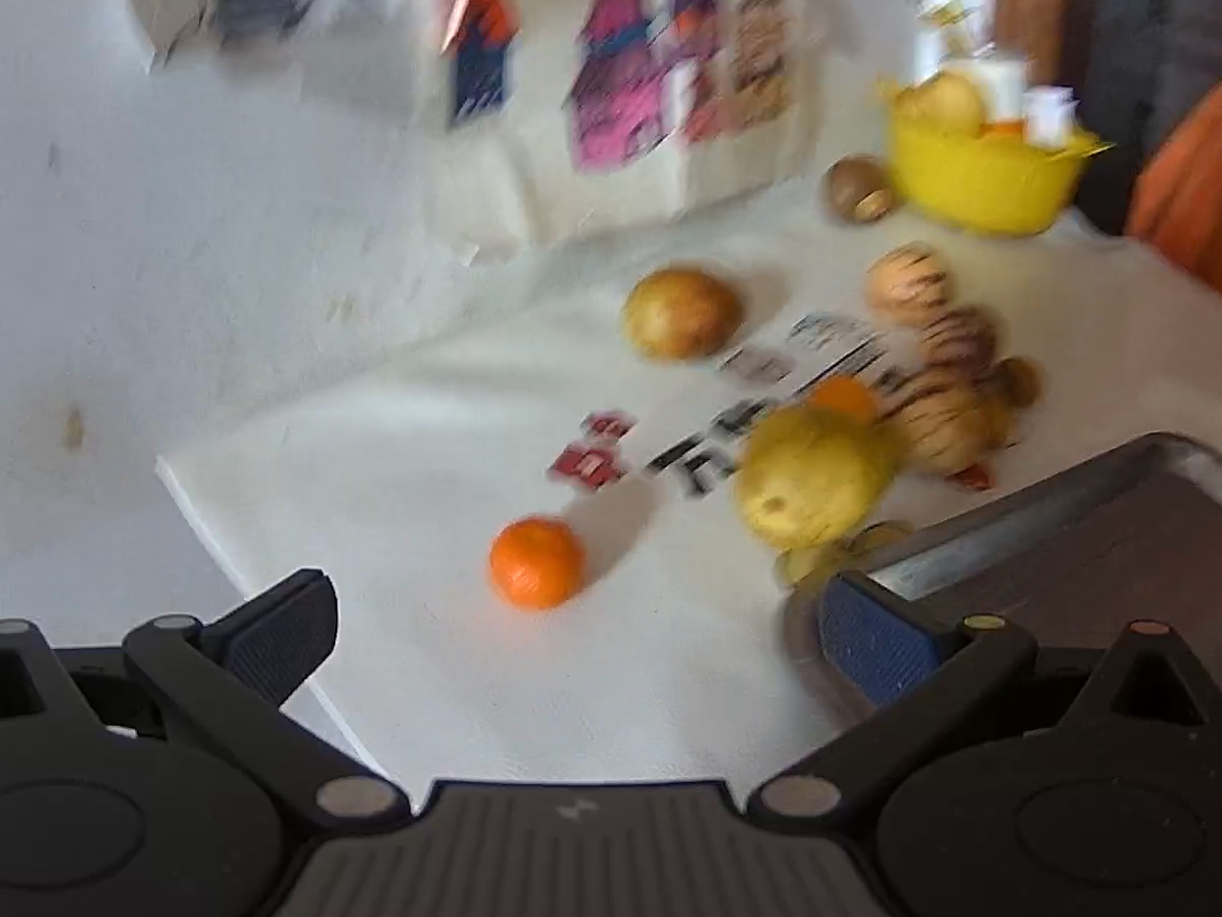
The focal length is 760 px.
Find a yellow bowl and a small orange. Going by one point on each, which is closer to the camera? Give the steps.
Yellow bowl: at (988, 184), depth ≈ 53.1 cm
Small orange: at (539, 558), depth ≈ 25.1 cm
Comparison: 25.1 < 53.1
Closer to the camera: small orange
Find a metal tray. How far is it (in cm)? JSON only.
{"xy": [1159, 531], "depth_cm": 28.4}
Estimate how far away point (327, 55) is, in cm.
30.2
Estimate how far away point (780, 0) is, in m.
0.486
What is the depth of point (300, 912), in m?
0.044
